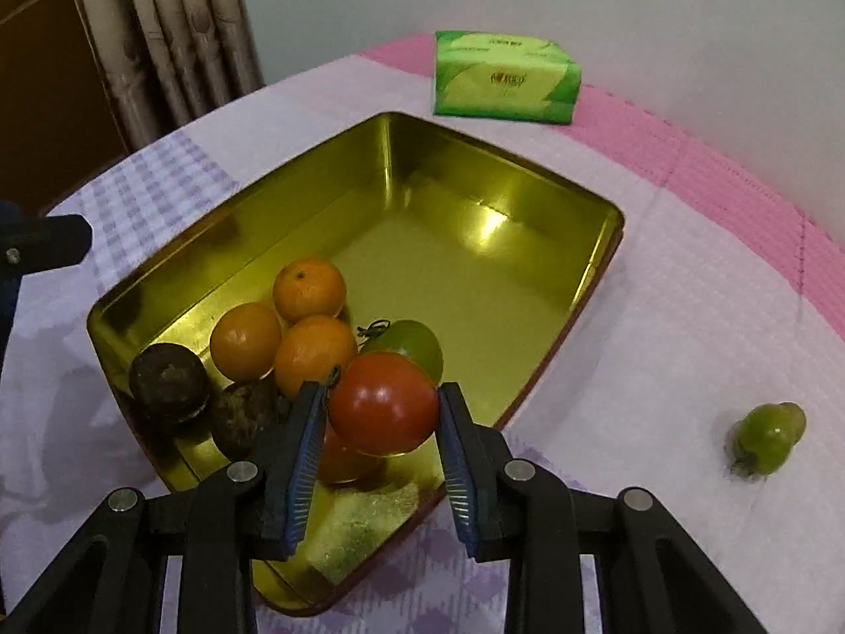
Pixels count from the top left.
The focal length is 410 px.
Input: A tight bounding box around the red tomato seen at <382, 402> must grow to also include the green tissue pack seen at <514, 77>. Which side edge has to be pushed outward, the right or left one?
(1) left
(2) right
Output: 2
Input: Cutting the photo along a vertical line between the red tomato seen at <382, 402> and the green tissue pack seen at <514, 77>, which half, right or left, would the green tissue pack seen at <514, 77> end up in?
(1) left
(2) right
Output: 2
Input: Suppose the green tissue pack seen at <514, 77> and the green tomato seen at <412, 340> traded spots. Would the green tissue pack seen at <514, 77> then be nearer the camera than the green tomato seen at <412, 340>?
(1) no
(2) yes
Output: 2
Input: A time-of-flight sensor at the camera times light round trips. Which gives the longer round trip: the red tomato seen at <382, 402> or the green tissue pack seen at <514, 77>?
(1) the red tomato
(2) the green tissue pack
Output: 2
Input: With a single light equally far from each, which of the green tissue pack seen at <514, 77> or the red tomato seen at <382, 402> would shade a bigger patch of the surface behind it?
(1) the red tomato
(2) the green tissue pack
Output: 2
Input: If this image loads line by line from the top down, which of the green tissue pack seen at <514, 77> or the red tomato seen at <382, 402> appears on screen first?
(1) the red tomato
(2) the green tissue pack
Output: 2
